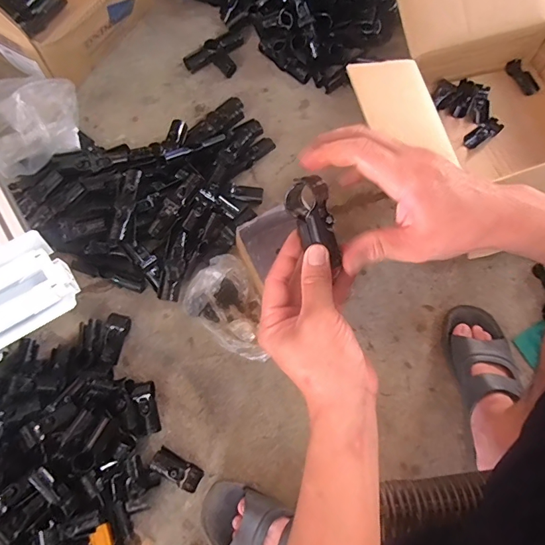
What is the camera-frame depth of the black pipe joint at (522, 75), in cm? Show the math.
Opposite edges: (509, 61), (534, 94)
True size across the line of sight ≈ 8.4 cm
Apparent size = sqrt((534 - 509)^2 + (94 - 61)^2) = 41 px
Focal length ≈ 410 px
Distance = focal length * true size / apparent size = 410 * 8.4 / 41 = 84.0 cm
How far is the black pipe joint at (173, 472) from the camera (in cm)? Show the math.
Opposite edges: (153, 456), (199, 484)
True size across the line of sight ≈ 8.5 cm
Apparent size = sqrt((199 - 153)^2 + (484 - 456)^2) = 54 px
Distance = focal length * true size / apparent size = 410 * 8.5 / 54 = 64.5 cm
